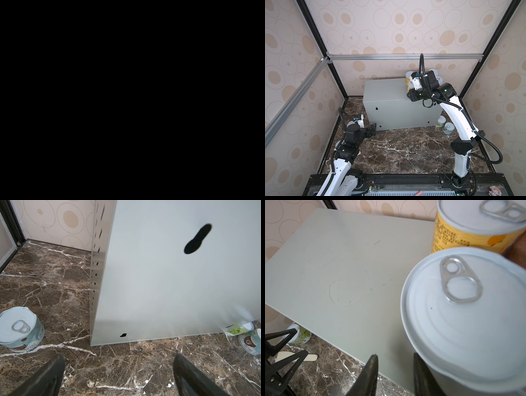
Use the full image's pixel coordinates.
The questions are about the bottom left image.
left/right shift for the dented teal can at (16,330) (metres; positive means right): -0.199
the dented teal can at (16,330) distance from viewpoint (metres): 0.215
